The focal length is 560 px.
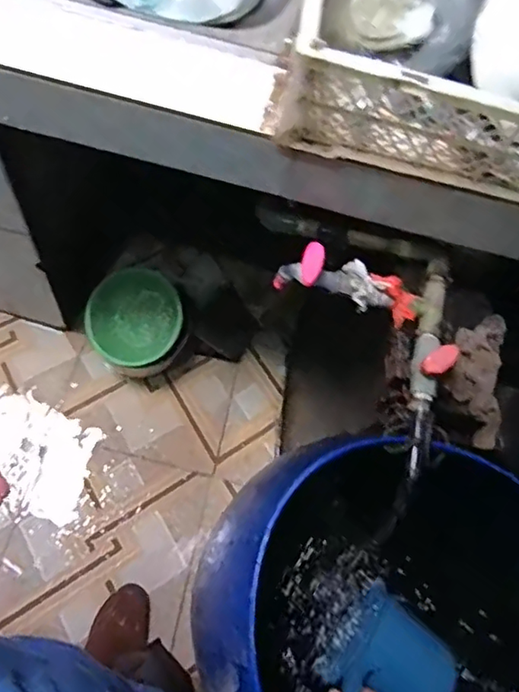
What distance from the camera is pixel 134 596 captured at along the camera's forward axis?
4.106ft

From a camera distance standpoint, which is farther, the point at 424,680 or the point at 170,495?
the point at 170,495

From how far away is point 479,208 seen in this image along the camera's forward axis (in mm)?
671

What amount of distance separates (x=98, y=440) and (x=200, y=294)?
49.1 cm

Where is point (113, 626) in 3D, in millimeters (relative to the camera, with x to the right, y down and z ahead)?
(-306, 576, 1207)

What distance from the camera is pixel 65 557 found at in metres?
1.27

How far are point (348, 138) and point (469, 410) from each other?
1.332 feet

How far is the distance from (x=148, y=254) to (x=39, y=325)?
340mm

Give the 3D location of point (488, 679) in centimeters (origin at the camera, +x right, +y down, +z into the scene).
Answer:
(29.8, 43.2, 79.2)

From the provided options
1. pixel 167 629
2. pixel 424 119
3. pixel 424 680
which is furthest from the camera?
pixel 167 629

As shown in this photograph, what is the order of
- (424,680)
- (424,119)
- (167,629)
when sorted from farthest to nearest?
(167,629) > (424,680) > (424,119)

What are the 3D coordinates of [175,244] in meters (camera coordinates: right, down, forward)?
(-0.237, -0.285, 1.529)

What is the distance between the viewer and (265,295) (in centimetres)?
159.3

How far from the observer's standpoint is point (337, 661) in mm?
762

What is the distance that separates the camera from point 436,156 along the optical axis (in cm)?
61.4

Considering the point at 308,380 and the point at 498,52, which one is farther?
the point at 308,380

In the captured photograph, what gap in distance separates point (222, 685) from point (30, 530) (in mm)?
781

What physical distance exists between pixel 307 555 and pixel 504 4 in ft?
2.35

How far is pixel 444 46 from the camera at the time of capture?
22.81 inches

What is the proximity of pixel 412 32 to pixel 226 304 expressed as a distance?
91.8 centimetres

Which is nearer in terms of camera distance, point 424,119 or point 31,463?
point 424,119

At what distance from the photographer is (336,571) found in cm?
80.0

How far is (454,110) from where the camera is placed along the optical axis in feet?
1.86
